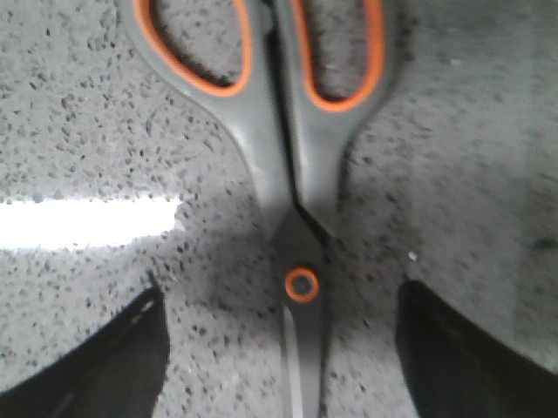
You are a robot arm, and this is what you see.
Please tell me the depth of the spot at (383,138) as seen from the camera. Roughly 14.0 cm.
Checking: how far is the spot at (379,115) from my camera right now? Somewhere near 13.9 cm.
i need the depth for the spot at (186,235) It's 14.2 cm away.
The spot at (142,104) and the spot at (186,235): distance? My estimate is 4.4 cm.
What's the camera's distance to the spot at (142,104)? It's roughly 13.6 cm from the lens.
